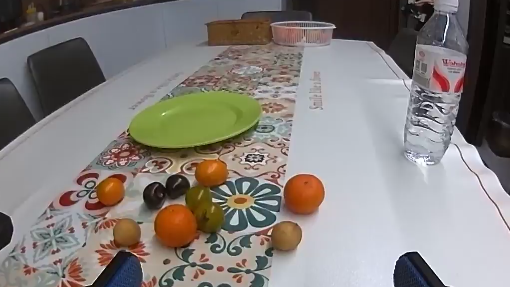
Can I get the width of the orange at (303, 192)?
~1.6 inches
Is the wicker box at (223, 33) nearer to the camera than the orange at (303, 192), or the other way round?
the orange
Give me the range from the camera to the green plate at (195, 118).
~20.1 inches
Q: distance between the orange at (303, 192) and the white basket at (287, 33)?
~37.9 inches
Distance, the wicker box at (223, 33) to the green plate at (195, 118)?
~31.0 inches
